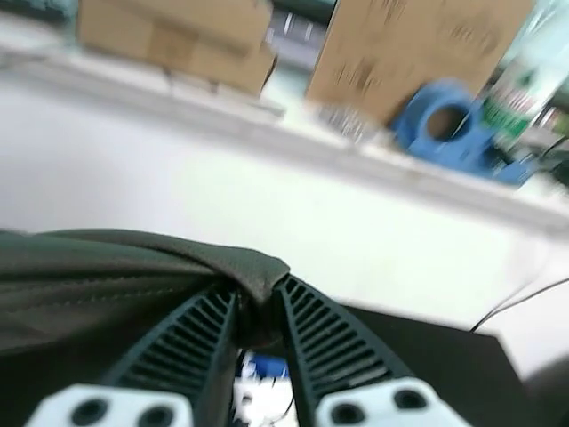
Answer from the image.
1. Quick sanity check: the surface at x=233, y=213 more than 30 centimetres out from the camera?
Yep
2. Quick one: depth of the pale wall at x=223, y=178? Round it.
50 centimetres
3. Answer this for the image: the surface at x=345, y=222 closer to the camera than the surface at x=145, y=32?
Nope
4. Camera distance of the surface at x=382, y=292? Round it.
62 centimetres
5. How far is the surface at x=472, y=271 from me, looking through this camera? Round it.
59 centimetres
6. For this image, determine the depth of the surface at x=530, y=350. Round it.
68 centimetres
